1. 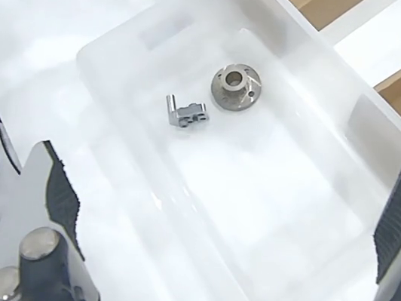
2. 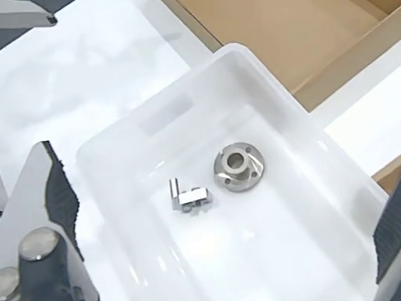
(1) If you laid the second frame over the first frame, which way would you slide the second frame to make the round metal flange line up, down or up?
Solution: Up.
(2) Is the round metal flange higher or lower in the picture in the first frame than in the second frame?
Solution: Higher.
